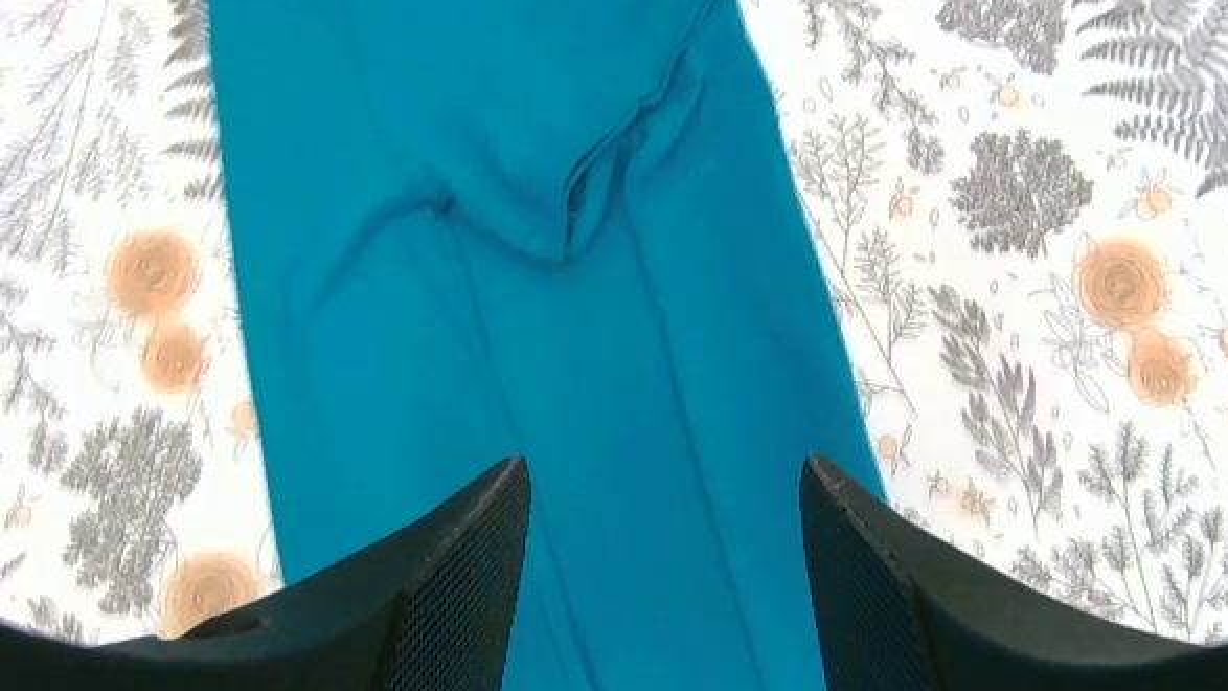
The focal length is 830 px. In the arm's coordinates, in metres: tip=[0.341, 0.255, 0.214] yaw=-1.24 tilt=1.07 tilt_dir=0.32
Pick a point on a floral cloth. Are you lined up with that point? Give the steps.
Floral cloth: at (1049, 68)
Where the gripper would land if lowered vertically: (662, 507)
Offset right in the image ≈ 0.177 m
Offset up in the image ≈ 0.197 m
Image right, in the arm's axes = (cos(yaw), sin(yaw)) = (cos(-1.24), sin(-1.24)) = (0.325, -0.946)
Image up, in the arm's axes = (-sin(yaw), cos(yaw)) = (0.946, 0.325)
Move = offset right × image right + offset up × image up = 0.177 × (0.325, -0.946) + 0.197 × (0.946, 0.325) = (0.244, -0.103) m
New position = tip + move = (0.341, 0.255) + (0.244, -0.103) = (0.585, 0.152) m
Length of the move = √(0.244² + (-0.103)²) = 0.265 m
Lined up (within 0.02 m)? 0.265 ≥ 0.02, so no
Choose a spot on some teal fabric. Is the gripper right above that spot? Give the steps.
Teal fabric: at (524, 239)
Where the gripper would land if lowered vertically: (662, 507)
Offset right in the image ≈ -0.059 m
Offset up in the image ≈ 0.112 m
Image right, in the arm's axes = (cos(yaw), sin(yaw)) = (cos(-1.24), sin(-1.24)) = (0.325, -0.946)
Image up, in the arm's axes = (-sin(yaw), cos(yaw)) = (0.946, 0.325)
Move = offset right × image right + offset up × image up = -0.059 × (0.325, -0.946) + 0.112 × (0.946, 0.325) = (0.087, 0.092) m
New position = tip + move = (0.341, 0.255) + (0.087, 0.092) = (0.428, 0.347) m
Length of the move = √(0.087² + 0.092²) = 0.127 m
Lined up (within 0.02 m)? 0.127 ≥ 0.02, so no
